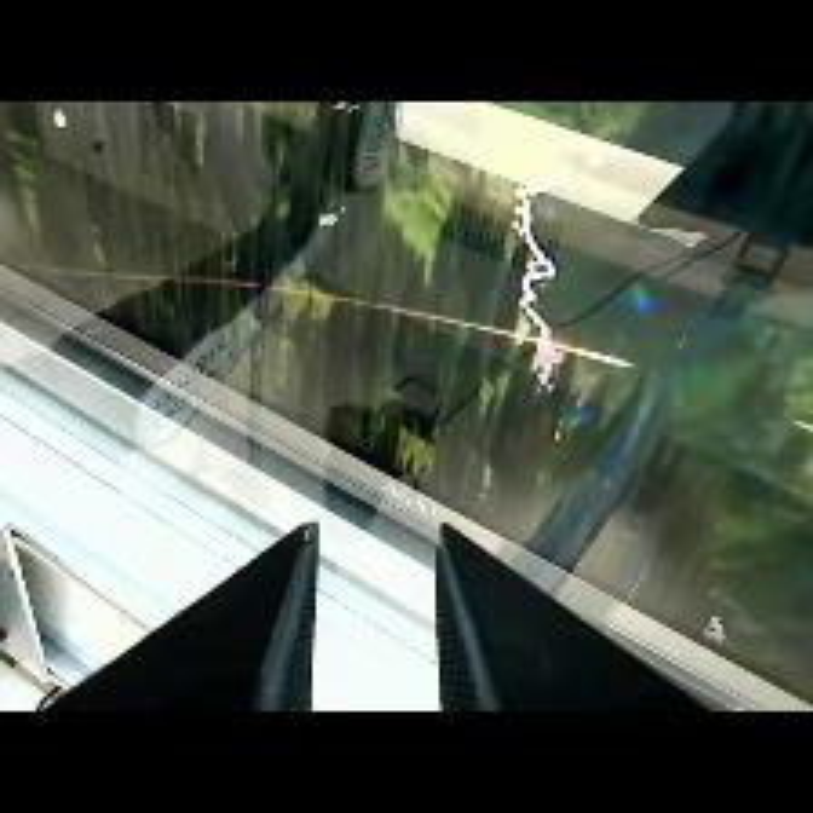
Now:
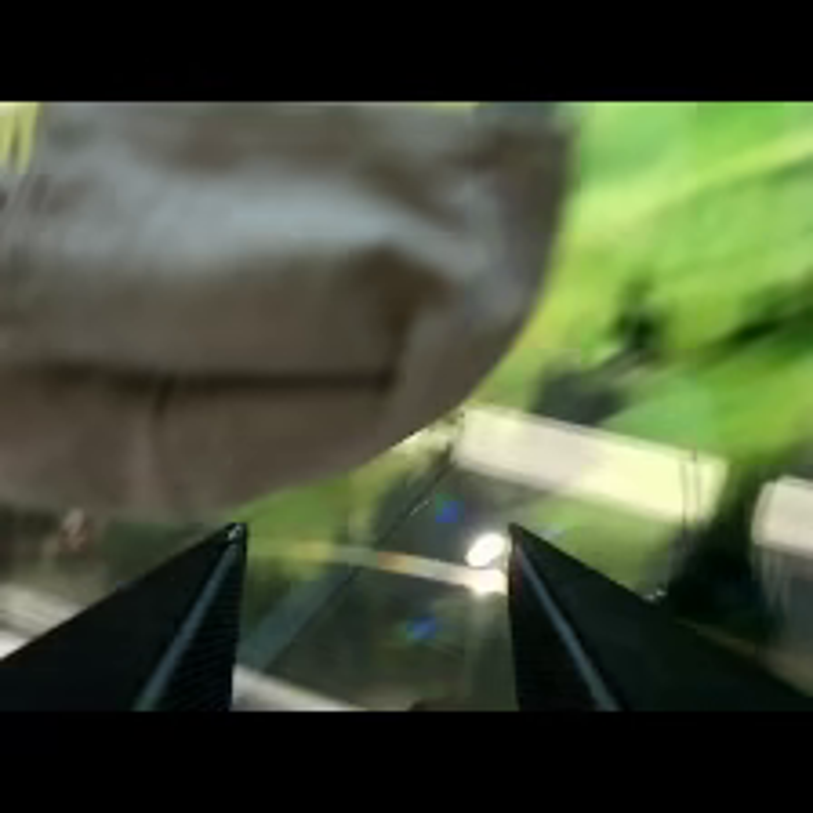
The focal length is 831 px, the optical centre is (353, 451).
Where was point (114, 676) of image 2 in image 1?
on the gripper
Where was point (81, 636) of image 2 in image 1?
on the gripper
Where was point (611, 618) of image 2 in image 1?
on the gripper
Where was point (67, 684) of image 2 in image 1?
on the gripper
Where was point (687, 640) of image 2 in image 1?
on the gripper
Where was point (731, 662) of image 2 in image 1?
on the gripper
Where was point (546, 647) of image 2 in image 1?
on the gripper
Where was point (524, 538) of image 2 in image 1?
on the gripper
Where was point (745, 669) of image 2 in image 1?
on the gripper
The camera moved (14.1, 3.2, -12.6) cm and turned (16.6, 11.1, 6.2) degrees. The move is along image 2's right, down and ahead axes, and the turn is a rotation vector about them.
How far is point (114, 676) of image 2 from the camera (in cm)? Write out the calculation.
Same point in image 1: it moves with the camera, so can't triangulate
Estimated depth ≈ 10.4 cm
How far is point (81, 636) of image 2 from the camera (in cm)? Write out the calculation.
Same point in image 1: it moves with the camera, so can't triangulate
Estimated depth ≈ 11.4 cm
